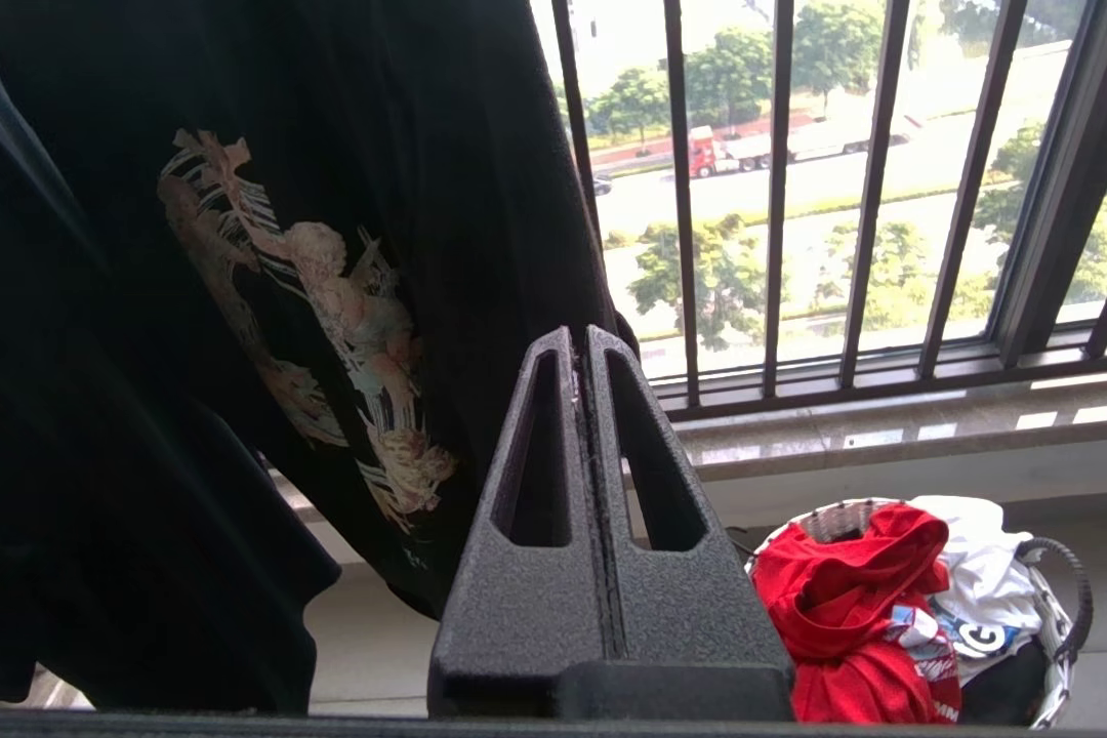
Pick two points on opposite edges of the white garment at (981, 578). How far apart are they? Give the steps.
True span ≈ 21.0 cm
Opposite edges: (966, 497), (998, 660)
Span in the image = √((998 − 966)² + (660 − 497)²) = 166 px
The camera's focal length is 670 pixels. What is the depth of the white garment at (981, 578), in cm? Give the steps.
Depth = focal length × true span ÷ span in the image = 670 × 21.0 ÷ 166 = 84.8 cm
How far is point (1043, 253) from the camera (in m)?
0.977
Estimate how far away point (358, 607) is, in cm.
140.8
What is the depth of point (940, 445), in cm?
108.4
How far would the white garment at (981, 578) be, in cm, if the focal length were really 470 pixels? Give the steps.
Depth = focal length × true span ÷ span in the image = 470 × 21.0 ÷ 166 = 59.5 cm
